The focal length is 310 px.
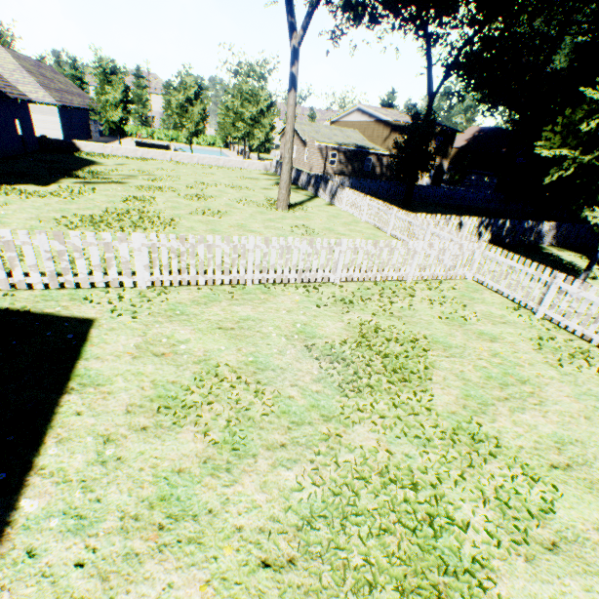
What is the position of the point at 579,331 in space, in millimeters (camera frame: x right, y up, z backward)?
(6871, -779, -7603)

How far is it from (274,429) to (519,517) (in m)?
3.02

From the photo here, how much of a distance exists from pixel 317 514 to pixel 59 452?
2988mm

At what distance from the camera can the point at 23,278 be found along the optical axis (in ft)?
20.9

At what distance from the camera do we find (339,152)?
38.4 meters

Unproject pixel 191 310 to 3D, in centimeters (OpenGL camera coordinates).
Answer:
(-228, -24, -664)

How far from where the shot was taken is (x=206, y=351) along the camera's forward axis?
5.49 meters

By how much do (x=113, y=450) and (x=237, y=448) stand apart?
140cm

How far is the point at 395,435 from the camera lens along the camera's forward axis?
4.36 meters

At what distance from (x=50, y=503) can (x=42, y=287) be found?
5.03m

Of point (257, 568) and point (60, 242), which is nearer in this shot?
point (257, 568)

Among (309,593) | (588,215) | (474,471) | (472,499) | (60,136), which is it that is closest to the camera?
(309,593)

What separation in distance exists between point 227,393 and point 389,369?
9.31 feet

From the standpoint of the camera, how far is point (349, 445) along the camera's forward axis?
13.4ft

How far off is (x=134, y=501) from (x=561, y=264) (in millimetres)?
17550

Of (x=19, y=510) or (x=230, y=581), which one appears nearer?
(x=230, y=581)

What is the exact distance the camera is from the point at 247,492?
11.3ft

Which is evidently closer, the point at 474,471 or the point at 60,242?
the point at 474,471

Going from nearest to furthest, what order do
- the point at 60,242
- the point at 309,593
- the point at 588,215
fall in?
the point at 309,593
the point at 60,242
the point at 588,215

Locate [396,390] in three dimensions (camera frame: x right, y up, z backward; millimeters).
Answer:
(1587, -1490, -5078)

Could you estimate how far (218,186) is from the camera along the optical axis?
68.4 ft

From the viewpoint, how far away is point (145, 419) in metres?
4.10

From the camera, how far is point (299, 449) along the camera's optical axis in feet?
13.1
